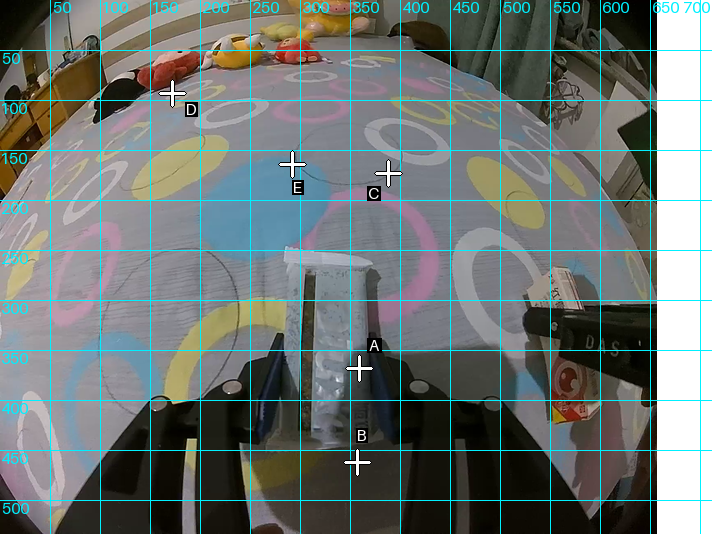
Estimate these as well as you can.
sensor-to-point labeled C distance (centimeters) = 21
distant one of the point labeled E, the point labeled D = point labeled D
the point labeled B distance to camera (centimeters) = 10
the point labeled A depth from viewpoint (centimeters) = 10
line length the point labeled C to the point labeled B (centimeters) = 22
